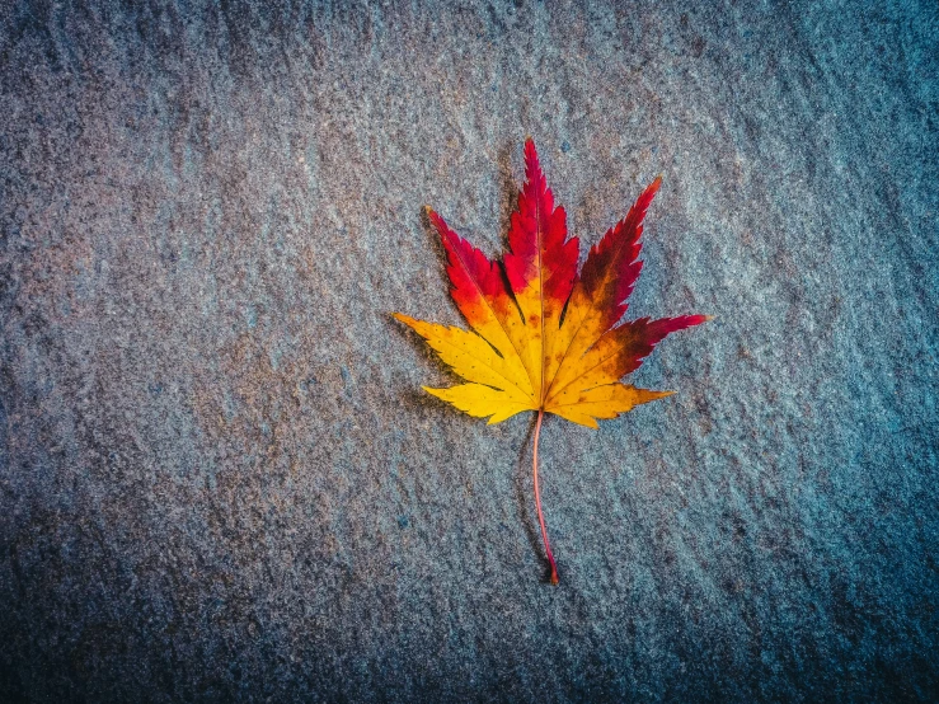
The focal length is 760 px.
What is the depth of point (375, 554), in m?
0.156
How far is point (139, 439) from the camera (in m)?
0.155
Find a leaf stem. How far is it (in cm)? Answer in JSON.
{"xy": [539, 503], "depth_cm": 15.5}
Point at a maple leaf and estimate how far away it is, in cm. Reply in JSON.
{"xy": [547, 320], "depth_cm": 14.8}
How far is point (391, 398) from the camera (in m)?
0.158
